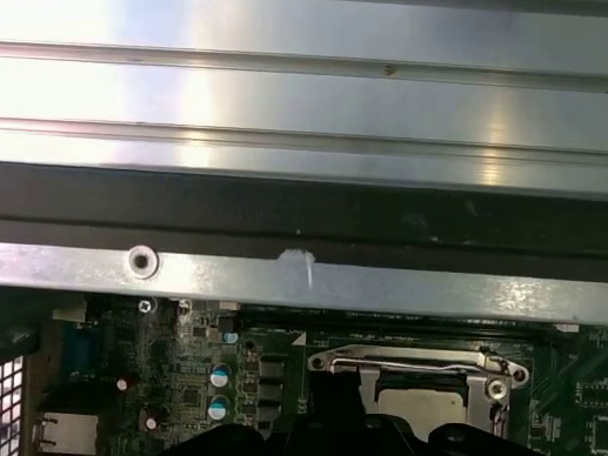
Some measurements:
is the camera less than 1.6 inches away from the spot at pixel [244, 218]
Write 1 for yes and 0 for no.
0

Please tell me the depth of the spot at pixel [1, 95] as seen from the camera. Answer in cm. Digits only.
24.1

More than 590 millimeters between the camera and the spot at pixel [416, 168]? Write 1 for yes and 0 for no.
0

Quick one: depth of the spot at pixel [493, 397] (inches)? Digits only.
8.4

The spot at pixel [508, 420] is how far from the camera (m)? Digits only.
0.216

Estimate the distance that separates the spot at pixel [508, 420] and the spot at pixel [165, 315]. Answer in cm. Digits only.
16.6

